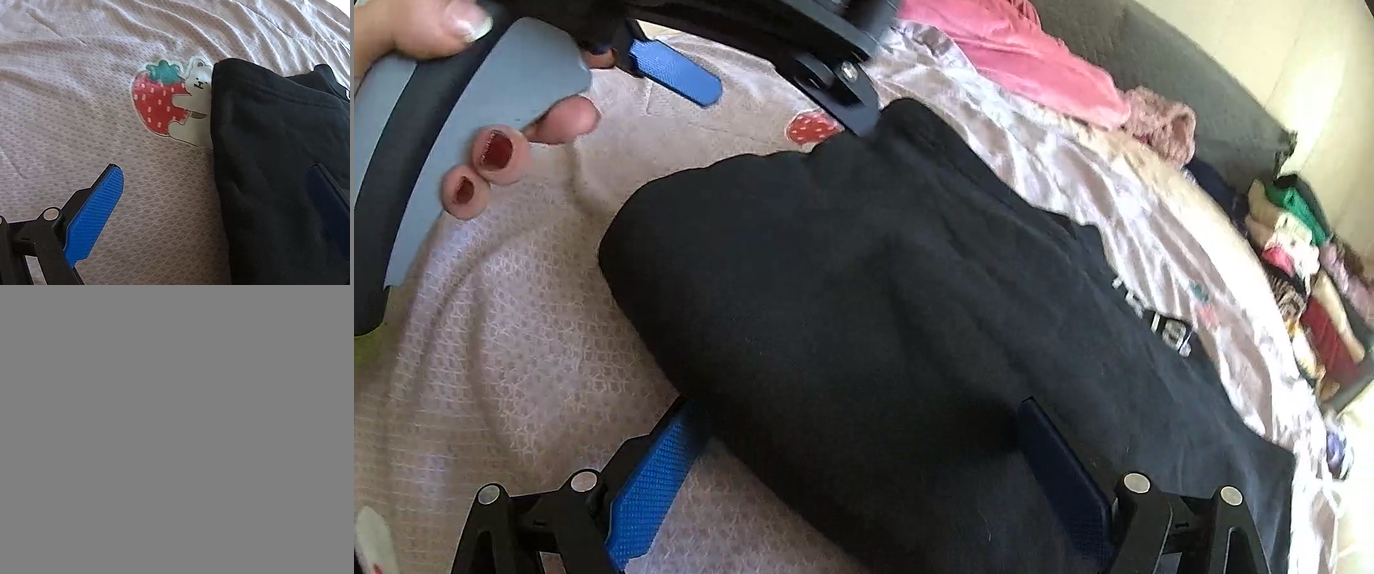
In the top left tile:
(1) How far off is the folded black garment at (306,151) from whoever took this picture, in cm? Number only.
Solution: 15.6
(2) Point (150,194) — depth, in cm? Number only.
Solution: 14.6
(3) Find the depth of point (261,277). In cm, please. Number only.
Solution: 10.3
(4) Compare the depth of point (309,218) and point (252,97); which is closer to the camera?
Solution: point (309,218)
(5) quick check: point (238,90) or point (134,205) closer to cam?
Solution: point (134,205)
